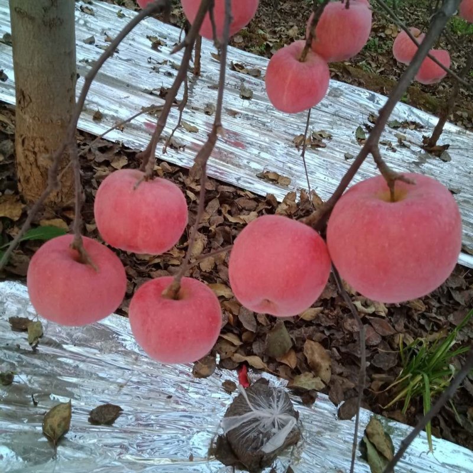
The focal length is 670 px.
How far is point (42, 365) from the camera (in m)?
0.993
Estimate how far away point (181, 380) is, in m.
1.036
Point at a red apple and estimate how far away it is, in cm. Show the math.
Pixel: (395, 238)
Opposite edges: (329, 252), (460, 224)
Size in the image = √((460 − 329)² + (252 − 224)²) = 134 px
Actual size ≈ 8.6 cm
Distance from the camera = focal length × actual size / size in the image = 670 × 8.6 / 134 = 43.0 cm
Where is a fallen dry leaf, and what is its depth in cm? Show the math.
Pixel: (379, 438)
Opposite edges: (369, 419), (391, 459)
Size in the image = √((391 − 369)² + (459 − 419)²) = 46 px
Actual size ≈ 6.8 cm
Distance from the camera = focal length × actual size / size in the image = 670 × 6.8 / 46 = 99.0 cm
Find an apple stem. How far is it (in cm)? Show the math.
Pixel: (388, 173)
Opposite edges: (373, 146), (395, 200)
Size in the image = √((395 − 373)² + (200 − 146)²) = 58 px
Actual size ≈ 3.8 cm
Distance from the camera = focal length × actual size / size in the image = 670 × 3.8 / 58 = 43.9 cm
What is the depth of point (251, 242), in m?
0.477
